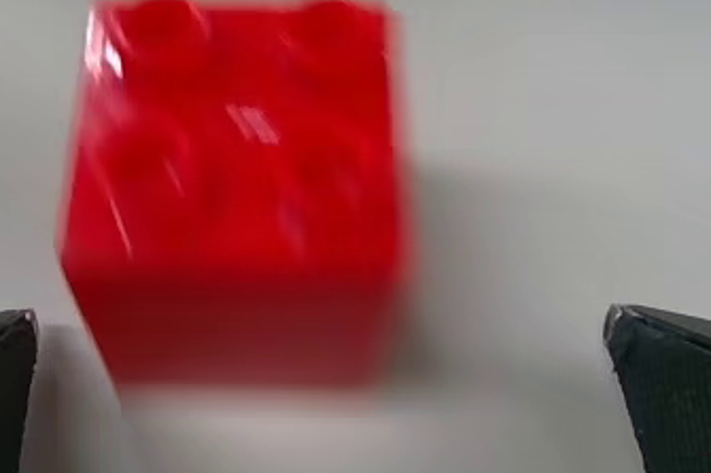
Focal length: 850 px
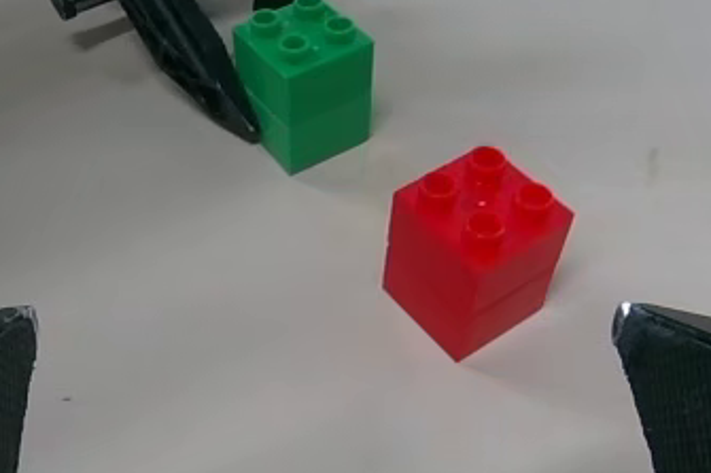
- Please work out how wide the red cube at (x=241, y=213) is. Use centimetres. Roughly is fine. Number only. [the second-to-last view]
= 3
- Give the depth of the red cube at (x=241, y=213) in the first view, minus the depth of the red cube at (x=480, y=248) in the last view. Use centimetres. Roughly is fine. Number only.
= -11
